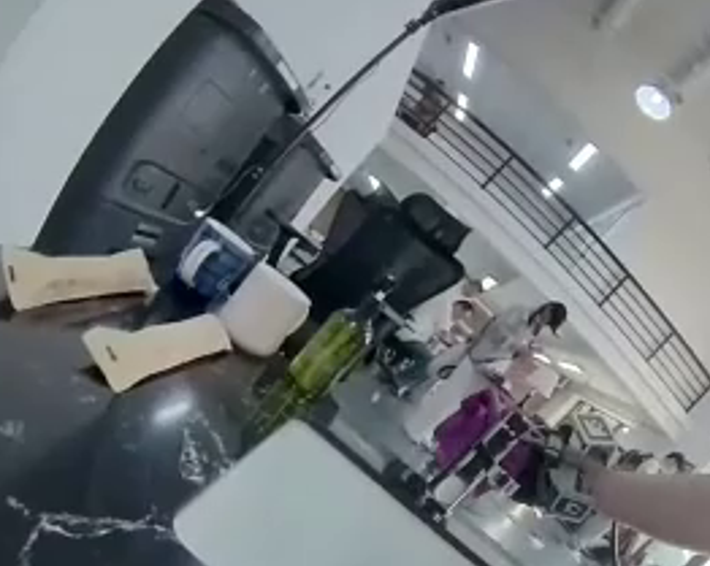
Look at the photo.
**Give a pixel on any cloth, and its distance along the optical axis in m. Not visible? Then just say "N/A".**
(483,412), 0.54 meters

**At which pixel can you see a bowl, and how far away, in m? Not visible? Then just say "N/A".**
N/A

